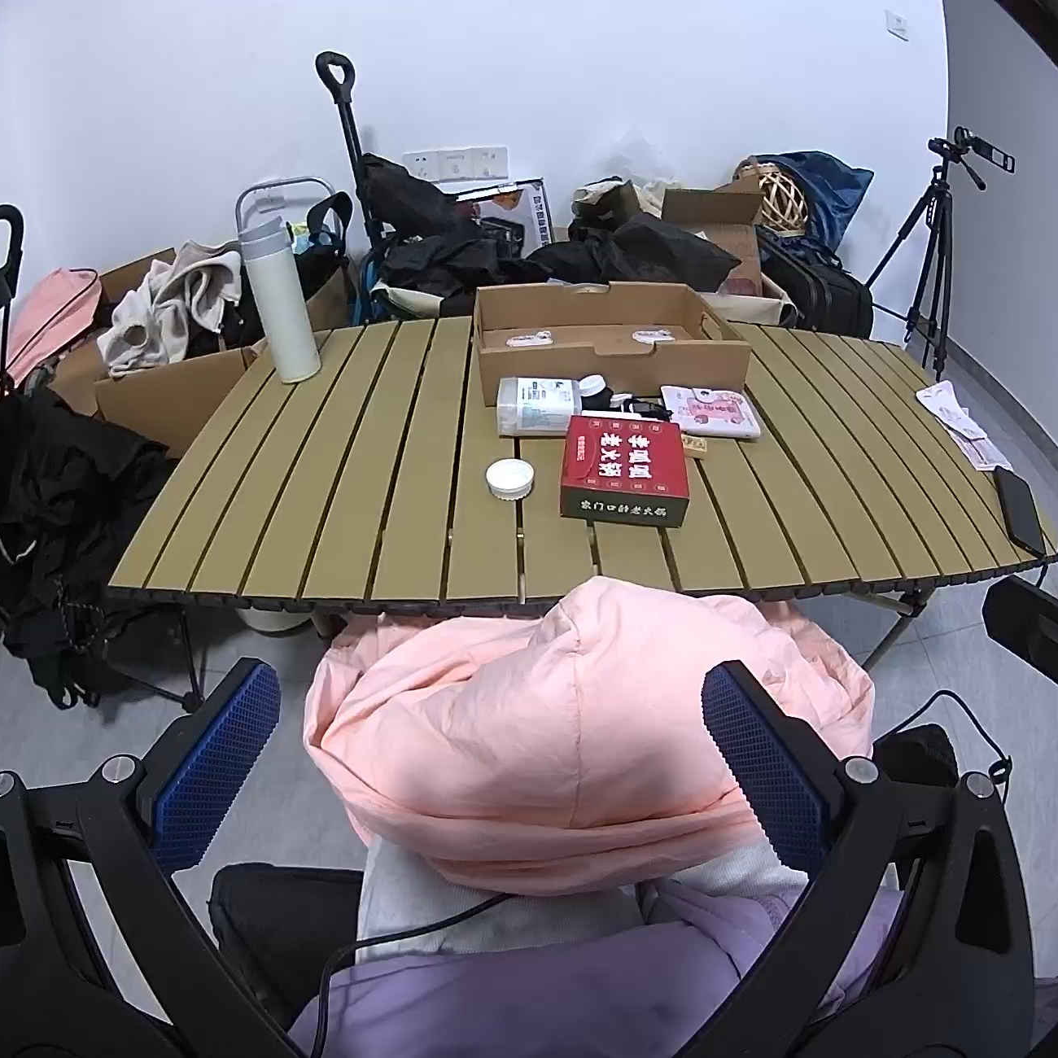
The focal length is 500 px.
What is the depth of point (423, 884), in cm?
23.0
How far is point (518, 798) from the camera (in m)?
0.208
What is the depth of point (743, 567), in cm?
36.5
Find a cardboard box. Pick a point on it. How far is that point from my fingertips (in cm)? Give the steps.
Where the fingertips would meet: at (486, 649), depth ~ 13.1 cm
Cardboard box: at (625, 468), depth ~ 41.0 cm
Forward = object depth - fingertip depth = 41.0 - 13.1 = 27.9 cm
Right of the fingertips ~ 11.6 cm
Down from the fingertips ~ -7.7 cm
Distance = sqrt(forward**2 + right**2 + down**2) = sqrt(27.9**2 + 11.6**2 + (-7.7)**2) = 31.2 cm
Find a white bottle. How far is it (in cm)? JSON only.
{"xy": [264, 247], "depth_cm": 49.4}
